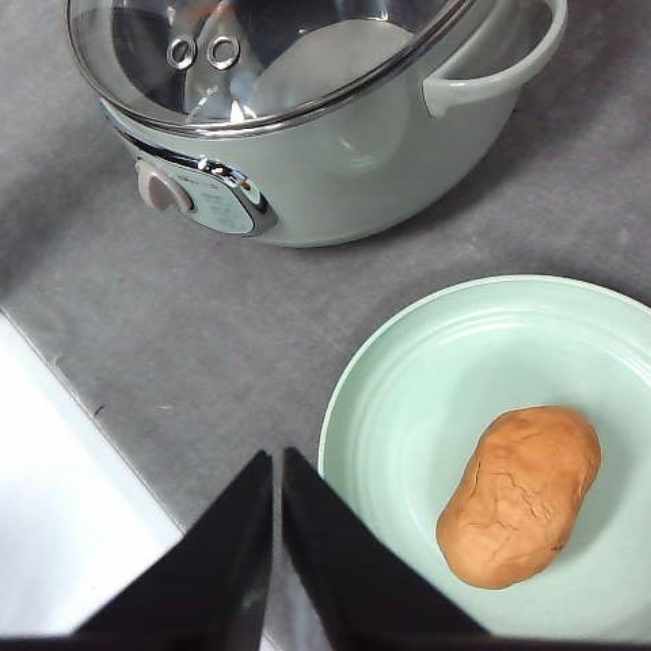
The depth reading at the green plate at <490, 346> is 33.8cm.
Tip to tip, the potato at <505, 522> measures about 9.0cm.
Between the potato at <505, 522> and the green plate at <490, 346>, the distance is 10.6cm.
